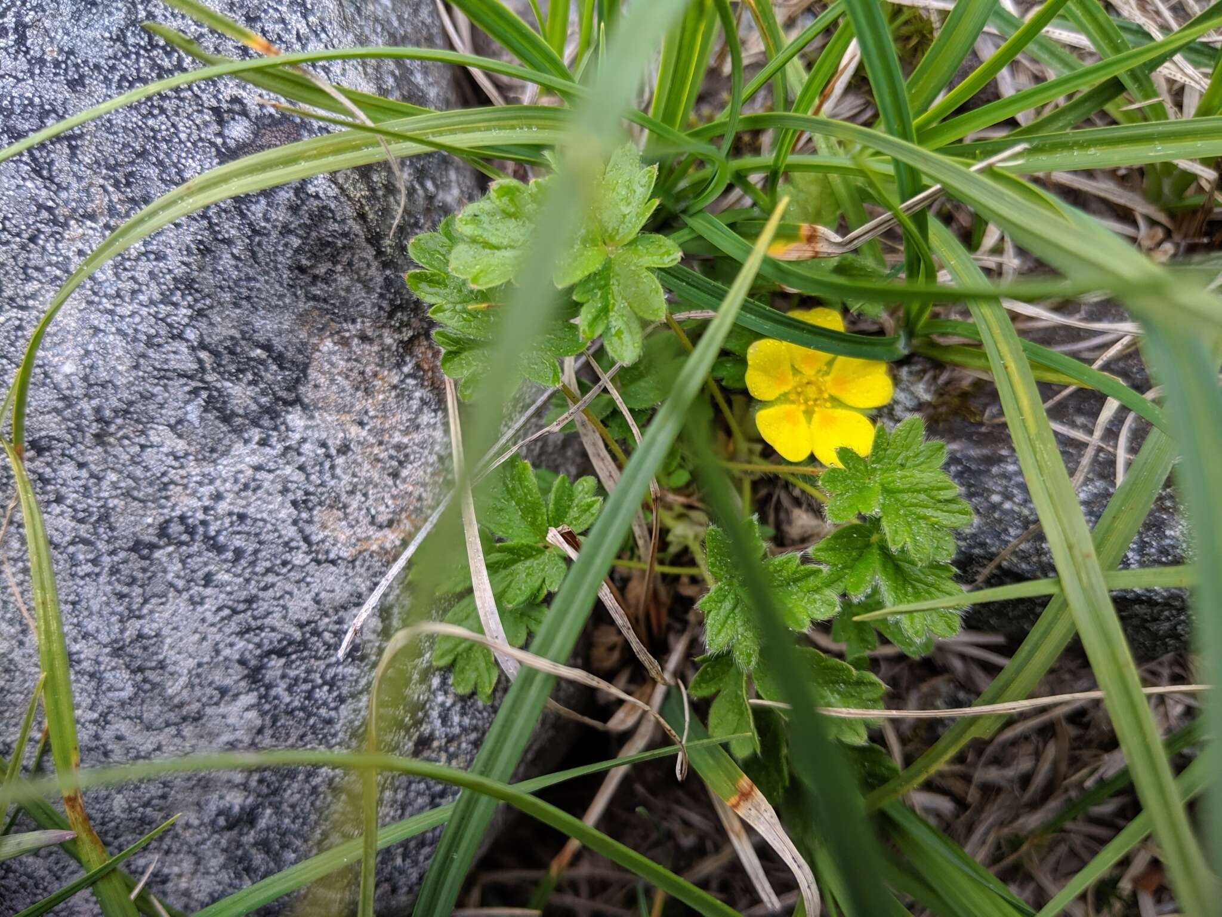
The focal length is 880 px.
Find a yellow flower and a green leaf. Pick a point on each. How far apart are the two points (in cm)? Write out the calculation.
Yellow flower: at (814, 395), depth ≈ 12.4 cm
Green leaf: at (478, 318), depth ≈ 10.5 cm
Offset across the image ≈ 4.5 cm
Depth offset = 12.4 - 10.5 = 1.9 cm
Total distance = √(offset across the image² + depth offset²) = √(4.5² + 1.9²) = 4.9 cm
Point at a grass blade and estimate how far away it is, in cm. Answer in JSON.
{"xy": [1050, 621], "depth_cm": 10.0}
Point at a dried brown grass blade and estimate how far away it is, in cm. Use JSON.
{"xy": [983, 707], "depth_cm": 10.1}
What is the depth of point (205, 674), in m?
0.106
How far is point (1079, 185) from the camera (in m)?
0.132
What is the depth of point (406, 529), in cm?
11.4
